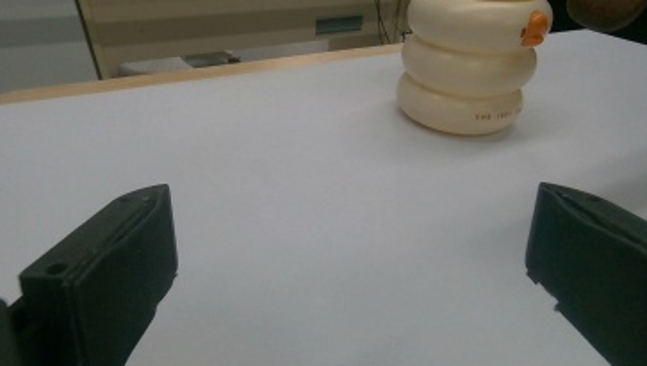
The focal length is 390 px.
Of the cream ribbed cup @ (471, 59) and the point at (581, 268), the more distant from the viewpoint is the cream ribbed cup @ (471, 59).
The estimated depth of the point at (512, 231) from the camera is 22 centimetres.
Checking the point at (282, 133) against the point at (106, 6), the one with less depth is the point at (282, 133).
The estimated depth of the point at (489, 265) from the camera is 20 centimetres.
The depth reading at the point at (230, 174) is 25 centimetres.
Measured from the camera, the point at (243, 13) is 136 centimetres away.
